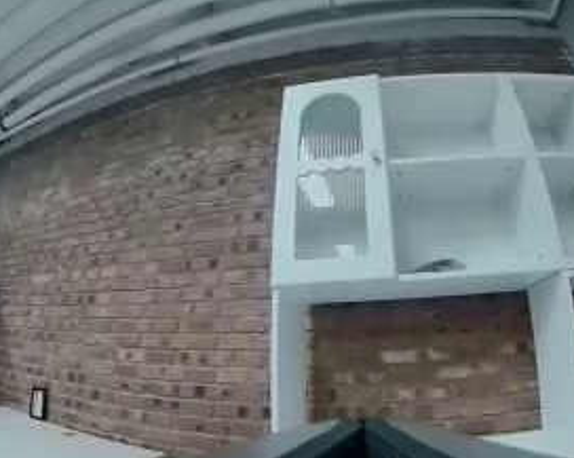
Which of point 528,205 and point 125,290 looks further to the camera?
point 125,290

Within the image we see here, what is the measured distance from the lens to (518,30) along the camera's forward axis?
1273mm

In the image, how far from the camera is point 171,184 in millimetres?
1486

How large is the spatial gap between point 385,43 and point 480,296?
1314 mm

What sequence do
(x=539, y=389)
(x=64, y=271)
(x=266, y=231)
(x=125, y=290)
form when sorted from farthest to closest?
1. (x=64, y=271)
2. (x=125, y=290)
3. (x=266, y=231)
4. (x=539, y=389)

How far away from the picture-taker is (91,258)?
1.496 meters

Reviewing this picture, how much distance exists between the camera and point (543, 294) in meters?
0.661

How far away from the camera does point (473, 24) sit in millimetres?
1345

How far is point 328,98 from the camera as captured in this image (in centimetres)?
96.3

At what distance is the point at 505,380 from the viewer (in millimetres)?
749

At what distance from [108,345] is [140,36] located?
156.5cm

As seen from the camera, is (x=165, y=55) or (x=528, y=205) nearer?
(x=528, y=205)

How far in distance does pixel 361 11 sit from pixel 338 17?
0.372 feet

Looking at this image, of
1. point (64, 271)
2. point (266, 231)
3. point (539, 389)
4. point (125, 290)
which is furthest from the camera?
point (64, 271)

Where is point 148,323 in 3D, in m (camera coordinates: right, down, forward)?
(-0.568, 0.368, 1.247)

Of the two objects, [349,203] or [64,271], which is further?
[64,271]

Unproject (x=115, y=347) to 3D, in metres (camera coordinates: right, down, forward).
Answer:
(-0.745, 0.475, 1.264)

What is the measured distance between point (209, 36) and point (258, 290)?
1356 millimetres

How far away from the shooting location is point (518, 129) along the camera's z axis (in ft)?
2.498

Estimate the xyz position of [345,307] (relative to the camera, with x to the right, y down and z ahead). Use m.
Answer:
(0.186, 0.257, 1.013)

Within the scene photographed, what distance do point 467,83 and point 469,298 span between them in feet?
2.327

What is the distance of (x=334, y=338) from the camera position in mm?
984

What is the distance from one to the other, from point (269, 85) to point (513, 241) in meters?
1.307
